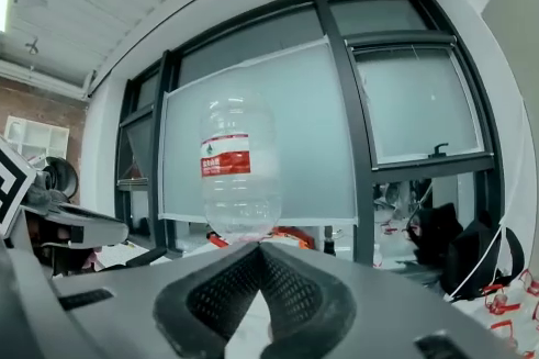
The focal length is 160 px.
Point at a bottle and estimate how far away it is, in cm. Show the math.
Position in the image: (239, 177)
Endpoints: (201, 164), (277, 157)
Apparent size = √((277 − 201)² + (164 − 157)²) = 76 px
Real size ≈ 20.7 cm
Depth = focal length × real size / apparent size = 160 × 20.7 / 76 = 43.6 cm
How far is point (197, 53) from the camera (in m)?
1.538
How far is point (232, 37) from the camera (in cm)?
137.5
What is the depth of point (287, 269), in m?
0.075
